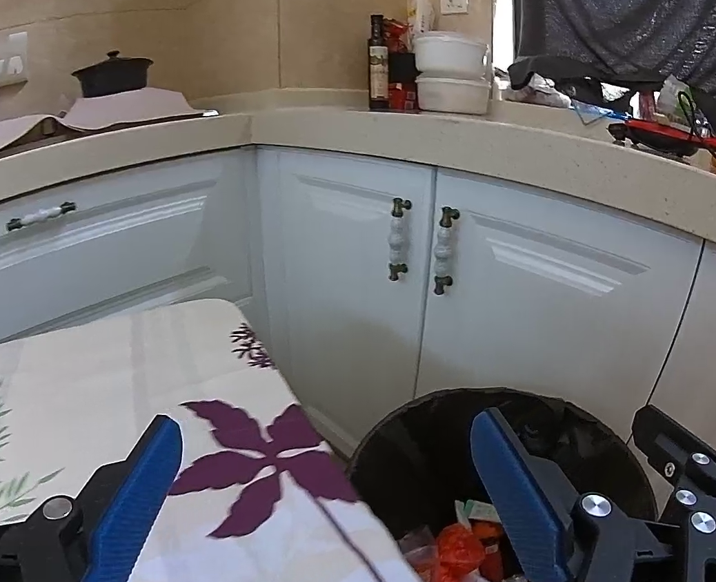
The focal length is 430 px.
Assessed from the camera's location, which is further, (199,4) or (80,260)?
(199,4)

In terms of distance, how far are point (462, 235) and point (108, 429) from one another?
0.449 metres

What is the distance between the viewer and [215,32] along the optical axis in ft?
3.058

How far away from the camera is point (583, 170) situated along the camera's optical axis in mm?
366

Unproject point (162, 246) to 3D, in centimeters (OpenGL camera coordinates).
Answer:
(-34.5, 8.1, -69.2)

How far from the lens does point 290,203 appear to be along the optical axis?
0.749 m

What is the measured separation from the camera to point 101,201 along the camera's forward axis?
580 mm

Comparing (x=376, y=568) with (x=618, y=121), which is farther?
(x=618, y=121)

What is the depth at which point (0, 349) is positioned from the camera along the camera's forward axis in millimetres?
312

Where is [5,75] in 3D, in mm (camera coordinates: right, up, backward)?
(-857, 556, -673)

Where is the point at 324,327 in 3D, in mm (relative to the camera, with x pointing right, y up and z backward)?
(-62, -68, -789)

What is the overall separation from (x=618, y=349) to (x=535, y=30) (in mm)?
878

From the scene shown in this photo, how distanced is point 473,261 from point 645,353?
0.813 ft

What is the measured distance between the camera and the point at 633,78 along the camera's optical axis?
0.701 m

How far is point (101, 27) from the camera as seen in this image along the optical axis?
855mm

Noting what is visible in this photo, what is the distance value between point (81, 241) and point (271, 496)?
57.9 centimetres

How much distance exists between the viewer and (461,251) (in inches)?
21.18

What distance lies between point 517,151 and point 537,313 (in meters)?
0.196

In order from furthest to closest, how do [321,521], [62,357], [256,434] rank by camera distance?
[62,357] > [256,434] > [321,521]

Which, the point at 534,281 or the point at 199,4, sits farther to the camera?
the point at 199,4

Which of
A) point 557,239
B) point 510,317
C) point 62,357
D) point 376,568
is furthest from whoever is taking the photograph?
point 510,317

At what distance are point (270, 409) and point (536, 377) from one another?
1.234 feet

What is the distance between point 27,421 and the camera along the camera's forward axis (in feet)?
0.766
